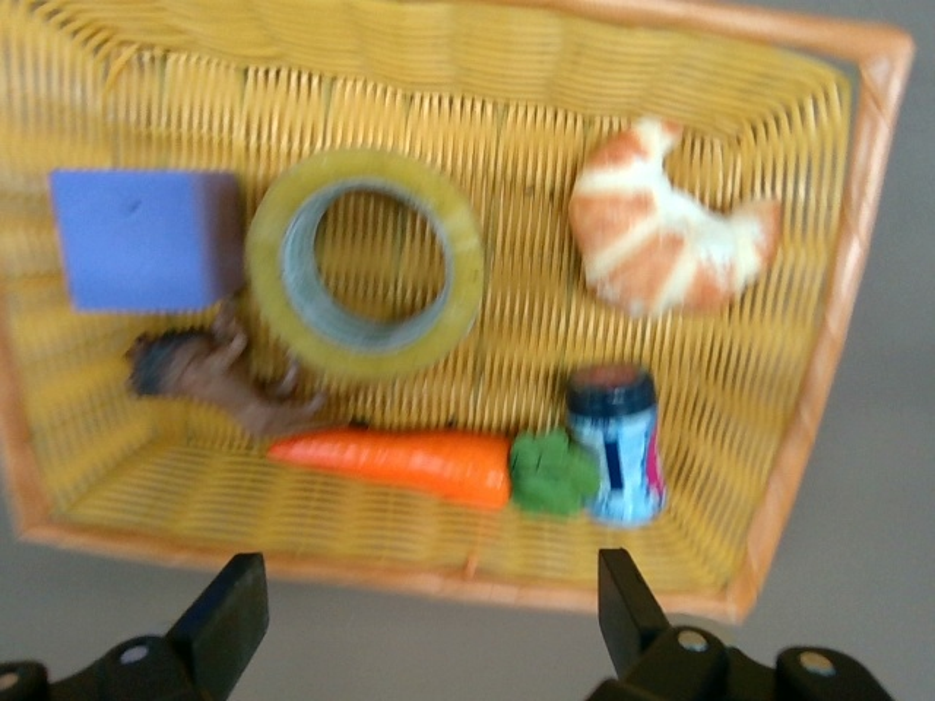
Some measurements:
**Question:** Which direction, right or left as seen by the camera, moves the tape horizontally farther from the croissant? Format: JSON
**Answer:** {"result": "left"}

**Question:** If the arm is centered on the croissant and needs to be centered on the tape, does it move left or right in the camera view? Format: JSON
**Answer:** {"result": "left"}

